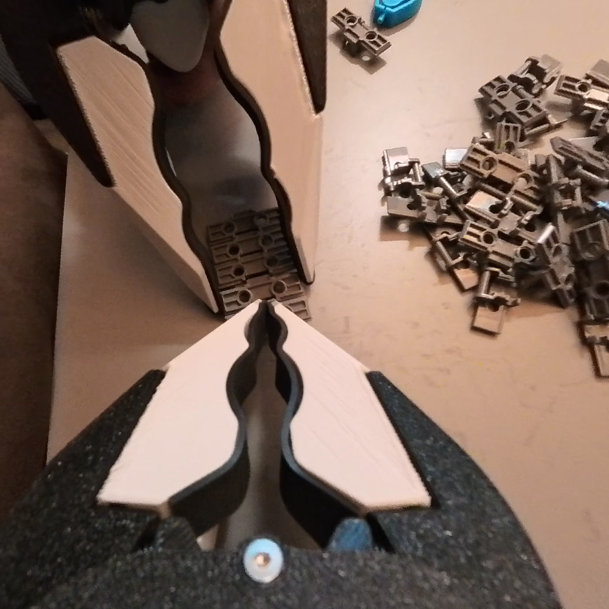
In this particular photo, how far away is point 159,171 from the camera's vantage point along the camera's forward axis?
127mm

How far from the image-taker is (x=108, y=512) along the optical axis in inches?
2.19

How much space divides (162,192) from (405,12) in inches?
7.21

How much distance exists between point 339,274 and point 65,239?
0.15 meters

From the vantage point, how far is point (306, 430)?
76mm

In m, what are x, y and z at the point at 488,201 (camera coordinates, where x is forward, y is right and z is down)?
(0.169, 0.080, -0.044)

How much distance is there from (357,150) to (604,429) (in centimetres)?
16.5

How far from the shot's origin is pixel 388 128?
0.20 metres

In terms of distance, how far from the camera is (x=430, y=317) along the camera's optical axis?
16.2cm

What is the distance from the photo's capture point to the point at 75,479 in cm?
6.0

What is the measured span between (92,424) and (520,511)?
0.506 feet

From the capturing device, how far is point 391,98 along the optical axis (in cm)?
20.4

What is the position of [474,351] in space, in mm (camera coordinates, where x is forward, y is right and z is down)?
(157, 72, 21)

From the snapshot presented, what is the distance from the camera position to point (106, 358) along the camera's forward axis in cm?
15.7

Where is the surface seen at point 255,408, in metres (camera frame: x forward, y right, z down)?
(0.149, -0.022, 0.047)

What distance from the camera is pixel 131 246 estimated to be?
17.7 centimetres
